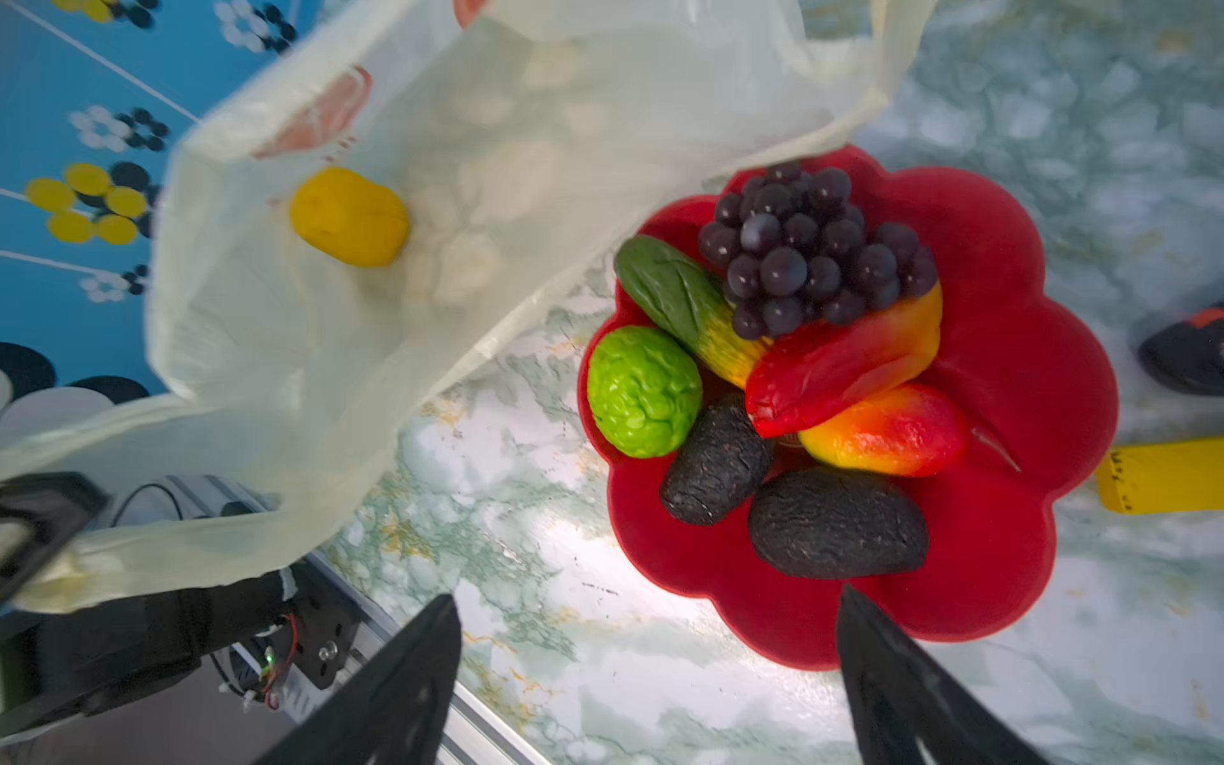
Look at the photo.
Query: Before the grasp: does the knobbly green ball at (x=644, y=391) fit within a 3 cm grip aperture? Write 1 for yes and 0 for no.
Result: 0
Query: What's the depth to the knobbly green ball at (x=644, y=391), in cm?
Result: 21.6 cm.
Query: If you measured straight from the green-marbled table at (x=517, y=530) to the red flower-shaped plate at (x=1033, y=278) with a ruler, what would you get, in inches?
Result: 13.5 in.
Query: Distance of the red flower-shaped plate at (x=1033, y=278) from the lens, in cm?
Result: 19.5 cm.
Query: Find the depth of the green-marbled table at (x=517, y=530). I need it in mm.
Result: 327 mm.
